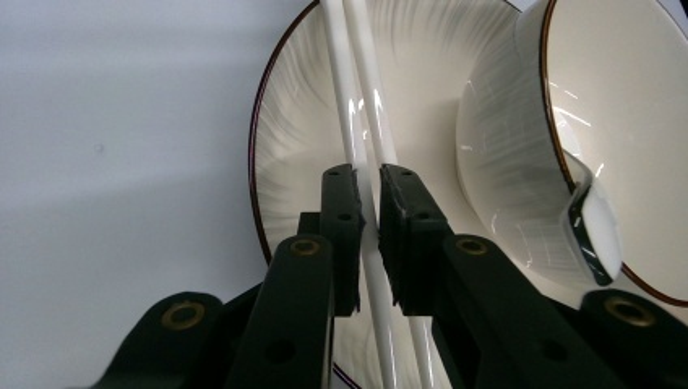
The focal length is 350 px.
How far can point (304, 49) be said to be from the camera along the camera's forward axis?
125 millimetres

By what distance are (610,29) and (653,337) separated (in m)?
0.134

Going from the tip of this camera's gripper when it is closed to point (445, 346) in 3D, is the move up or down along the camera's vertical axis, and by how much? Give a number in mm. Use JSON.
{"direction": "down", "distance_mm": 29}

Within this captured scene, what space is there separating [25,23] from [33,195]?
2.29 inches

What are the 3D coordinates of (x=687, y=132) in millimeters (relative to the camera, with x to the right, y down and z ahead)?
(141, -26, 144)

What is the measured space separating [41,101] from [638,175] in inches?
8.97

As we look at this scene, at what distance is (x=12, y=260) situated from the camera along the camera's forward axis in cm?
10.1

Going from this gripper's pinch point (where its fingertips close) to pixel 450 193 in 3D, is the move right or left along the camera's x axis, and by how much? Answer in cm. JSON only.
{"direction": "right", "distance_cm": 3.8}

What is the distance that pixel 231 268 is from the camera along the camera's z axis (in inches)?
4.88

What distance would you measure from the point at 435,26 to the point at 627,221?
0.389 feet

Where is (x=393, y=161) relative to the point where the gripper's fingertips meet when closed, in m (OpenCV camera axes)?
(0.008, -0.014, 0.015)

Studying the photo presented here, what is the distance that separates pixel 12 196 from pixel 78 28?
0.201 feet

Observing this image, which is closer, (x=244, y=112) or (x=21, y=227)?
(x=21, y=227)

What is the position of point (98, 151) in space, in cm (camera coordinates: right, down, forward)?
(-8.1, -1.4, 11.6)

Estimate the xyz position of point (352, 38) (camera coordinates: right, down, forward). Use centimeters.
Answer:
(0.3, -5.5, 12.4)

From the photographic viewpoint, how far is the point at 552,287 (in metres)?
0.165

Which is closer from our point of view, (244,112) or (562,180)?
(562,180)

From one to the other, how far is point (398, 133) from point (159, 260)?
4.17 inches

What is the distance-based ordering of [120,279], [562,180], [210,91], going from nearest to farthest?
[562,180] < [120,279] < [210,91]

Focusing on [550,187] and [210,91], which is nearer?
[550,187]

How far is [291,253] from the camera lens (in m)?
0.070

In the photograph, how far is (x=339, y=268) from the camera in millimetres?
77

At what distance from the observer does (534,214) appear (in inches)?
3.95

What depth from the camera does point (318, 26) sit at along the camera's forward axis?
121 millimetres

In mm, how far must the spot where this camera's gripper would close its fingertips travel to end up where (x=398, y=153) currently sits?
49

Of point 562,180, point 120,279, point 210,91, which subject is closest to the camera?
point 562,180

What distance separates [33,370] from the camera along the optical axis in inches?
3.85
